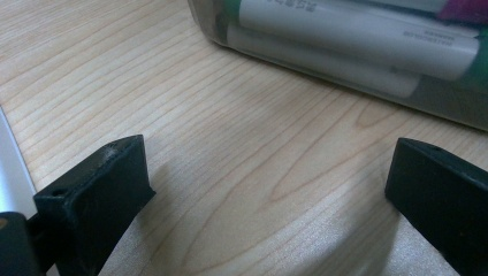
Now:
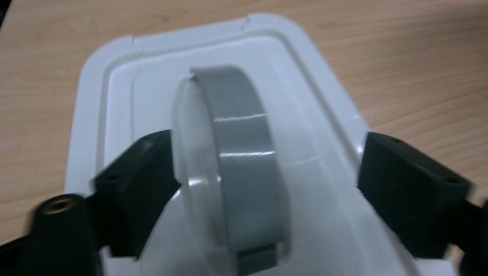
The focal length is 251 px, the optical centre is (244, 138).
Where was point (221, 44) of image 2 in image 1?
out of view
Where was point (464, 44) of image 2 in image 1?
out of view
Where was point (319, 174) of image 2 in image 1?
out of view
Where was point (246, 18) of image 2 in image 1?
out of view
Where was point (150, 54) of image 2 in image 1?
out of view
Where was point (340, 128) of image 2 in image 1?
out of view
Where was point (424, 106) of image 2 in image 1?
[91, 35]
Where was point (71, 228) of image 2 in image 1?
on the gripper
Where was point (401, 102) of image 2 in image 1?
[62, 39]
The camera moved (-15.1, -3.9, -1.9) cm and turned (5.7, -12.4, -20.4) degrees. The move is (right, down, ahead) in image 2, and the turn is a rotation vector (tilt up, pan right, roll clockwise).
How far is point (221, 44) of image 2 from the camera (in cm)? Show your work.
Same point in image 1: out of view, so can't triangulate
Estimated depth ~ 20.4 cm
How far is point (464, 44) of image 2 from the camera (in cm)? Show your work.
Same point in image 1: out of view, so can't triangulate
Estimated depth ~ 20.0 cm
